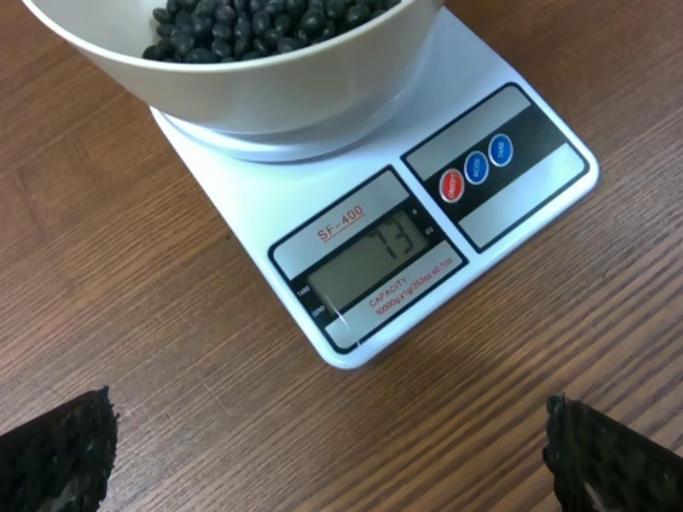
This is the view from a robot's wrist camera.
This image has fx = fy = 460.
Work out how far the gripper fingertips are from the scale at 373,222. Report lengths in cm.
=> Around 11.7cm, I'd say.
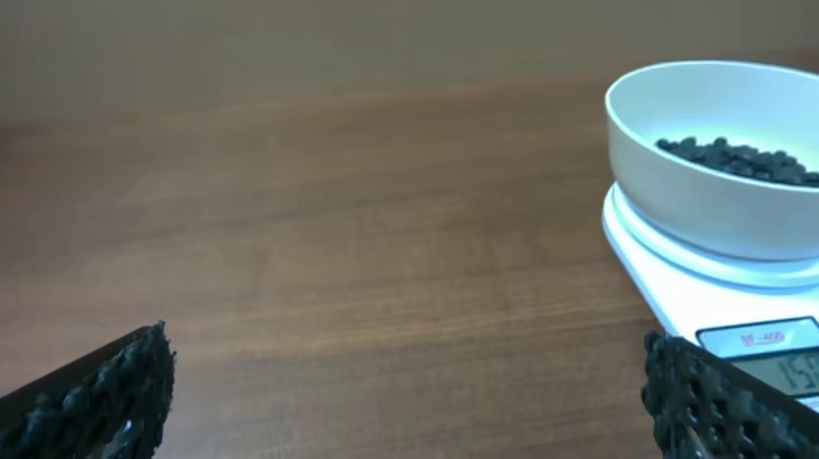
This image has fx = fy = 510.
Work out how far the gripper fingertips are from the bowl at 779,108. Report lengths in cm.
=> Around 36.4cm, I'd say.
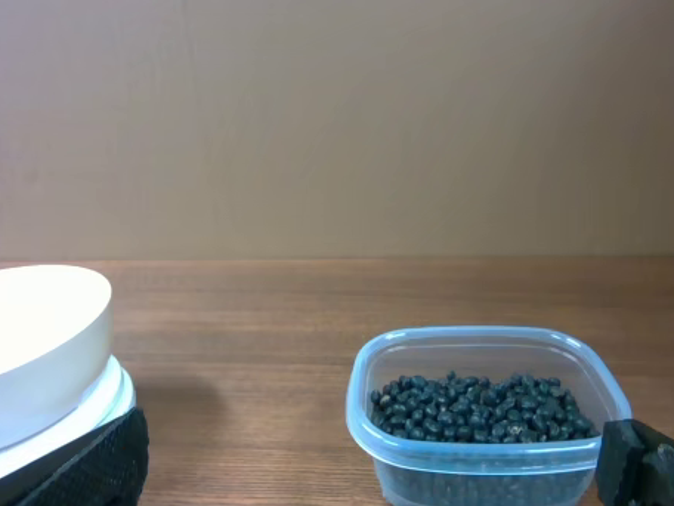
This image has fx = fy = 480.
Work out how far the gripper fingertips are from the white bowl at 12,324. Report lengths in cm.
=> Around 41.1cm, I'd say.
